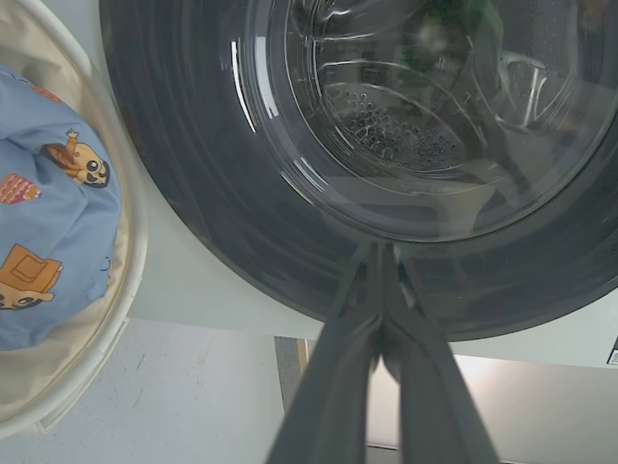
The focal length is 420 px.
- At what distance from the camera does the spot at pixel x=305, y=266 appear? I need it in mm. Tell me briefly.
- The depth of the spot at pixel x=305, y=266 is 411 mm.
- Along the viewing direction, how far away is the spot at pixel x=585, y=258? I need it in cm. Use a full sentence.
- The distance between the lens and the spot at pixel x=585, y=258 is 33 cm.
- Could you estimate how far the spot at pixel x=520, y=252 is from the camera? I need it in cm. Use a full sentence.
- The distance between the lens and the spot at pixel x=520, y=252 is 35 cm.
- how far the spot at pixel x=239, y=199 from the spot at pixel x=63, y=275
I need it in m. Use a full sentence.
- Measured point to point, the spot at pixel x=239, y=199 and the spot at pixel x=63, y=275 are 0.14 m apart.
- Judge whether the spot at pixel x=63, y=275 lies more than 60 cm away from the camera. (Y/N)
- N
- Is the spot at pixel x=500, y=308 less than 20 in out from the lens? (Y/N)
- Y
